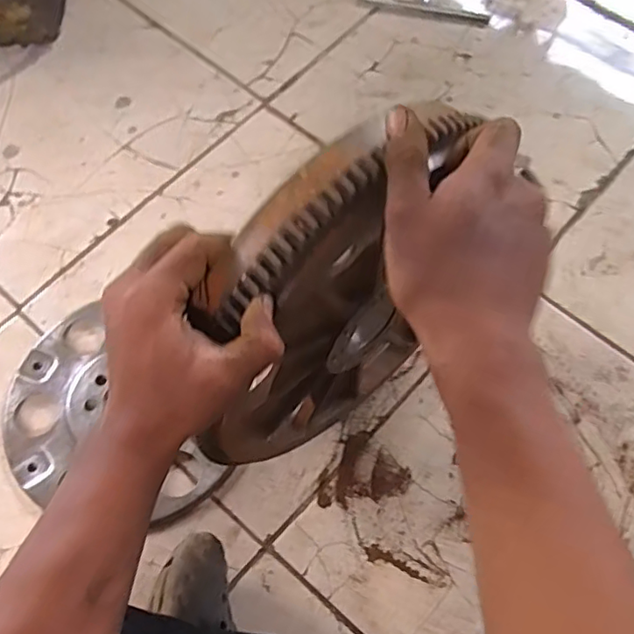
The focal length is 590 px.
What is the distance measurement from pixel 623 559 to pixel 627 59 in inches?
29.84

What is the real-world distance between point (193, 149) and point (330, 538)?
20.69 inches

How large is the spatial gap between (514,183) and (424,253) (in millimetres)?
63

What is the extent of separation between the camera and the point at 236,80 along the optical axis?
33.95 inches

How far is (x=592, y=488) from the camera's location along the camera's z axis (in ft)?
0.834

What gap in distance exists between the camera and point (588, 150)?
2.473ft

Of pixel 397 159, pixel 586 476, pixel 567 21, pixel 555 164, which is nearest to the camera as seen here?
pixel 586 476

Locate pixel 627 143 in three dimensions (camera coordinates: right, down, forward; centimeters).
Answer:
(38.2, -20.1, 74.7)

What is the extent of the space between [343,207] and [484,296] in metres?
0.095

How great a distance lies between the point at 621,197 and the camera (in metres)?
0.715

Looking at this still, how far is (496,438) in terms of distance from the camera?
263 millimetres

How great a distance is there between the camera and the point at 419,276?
0.980ft

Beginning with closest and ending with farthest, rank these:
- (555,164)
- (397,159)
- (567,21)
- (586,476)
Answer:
(586,476)
(397,159)
(555,164)
(567,21)

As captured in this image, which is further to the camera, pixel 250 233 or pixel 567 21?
pixel 567 21

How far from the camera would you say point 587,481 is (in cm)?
25.5

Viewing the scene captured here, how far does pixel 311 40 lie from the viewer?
0.884 metres

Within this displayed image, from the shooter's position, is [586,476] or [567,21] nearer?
[586,476]

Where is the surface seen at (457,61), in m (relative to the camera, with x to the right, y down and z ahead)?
(0.191, -0.323, 0.842)

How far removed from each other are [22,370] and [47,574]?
41.5 centimetres

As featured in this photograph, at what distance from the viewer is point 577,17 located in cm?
84.7

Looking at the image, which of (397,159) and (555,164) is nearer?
(397,159)

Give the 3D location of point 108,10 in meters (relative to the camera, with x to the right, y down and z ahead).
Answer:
(-0.288, -0.414, 0.942)

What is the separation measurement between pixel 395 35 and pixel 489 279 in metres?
0.678
